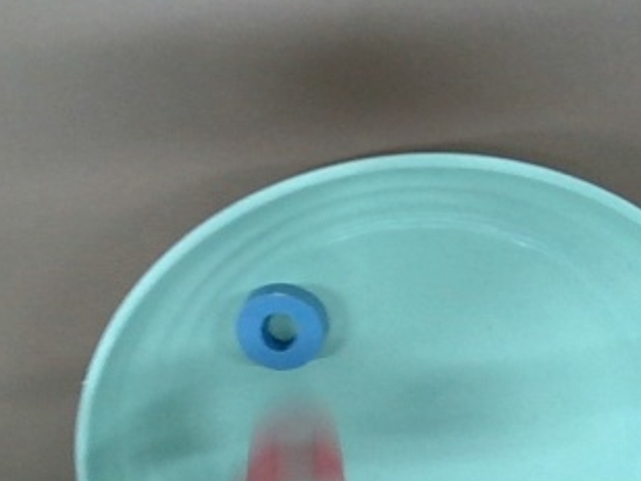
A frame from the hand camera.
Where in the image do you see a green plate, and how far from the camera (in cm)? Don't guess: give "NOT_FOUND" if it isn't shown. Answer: (621, 398), 23.5 cm
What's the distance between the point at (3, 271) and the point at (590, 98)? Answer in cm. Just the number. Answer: 17.1
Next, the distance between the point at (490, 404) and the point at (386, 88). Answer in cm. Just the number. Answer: 9.9
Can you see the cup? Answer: No.
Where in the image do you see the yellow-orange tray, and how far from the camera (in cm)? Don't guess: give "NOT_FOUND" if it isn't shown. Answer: NOT_FOUND
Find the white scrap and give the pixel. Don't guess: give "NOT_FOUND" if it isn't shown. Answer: NOT_FOUND
